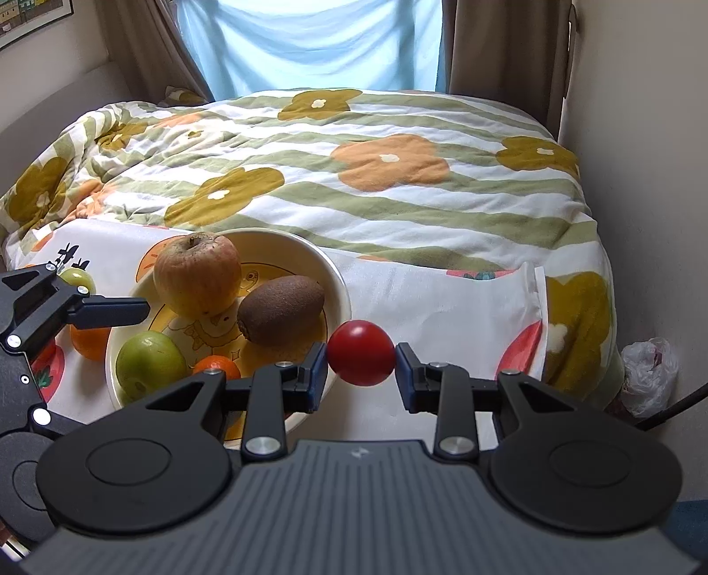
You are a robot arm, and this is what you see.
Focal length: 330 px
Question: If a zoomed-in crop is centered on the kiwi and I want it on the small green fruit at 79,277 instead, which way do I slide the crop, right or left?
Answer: Left

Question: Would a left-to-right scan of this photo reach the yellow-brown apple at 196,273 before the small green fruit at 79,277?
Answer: No

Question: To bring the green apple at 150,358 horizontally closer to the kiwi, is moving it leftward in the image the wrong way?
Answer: Yes

